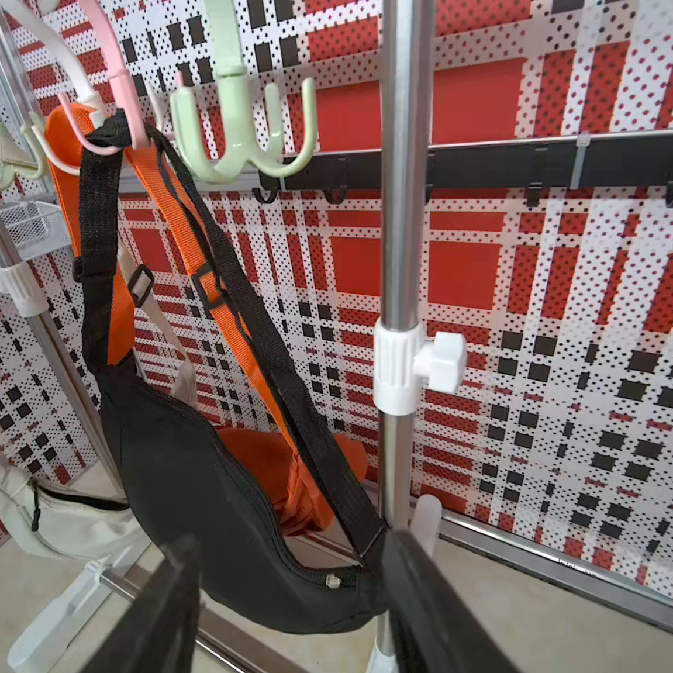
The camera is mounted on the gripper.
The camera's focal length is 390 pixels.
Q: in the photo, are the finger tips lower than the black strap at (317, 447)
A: Yes
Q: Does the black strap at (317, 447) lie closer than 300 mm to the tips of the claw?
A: Yes
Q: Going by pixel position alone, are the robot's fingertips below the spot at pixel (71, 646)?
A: No
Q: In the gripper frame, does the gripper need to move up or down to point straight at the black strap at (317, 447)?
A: Down
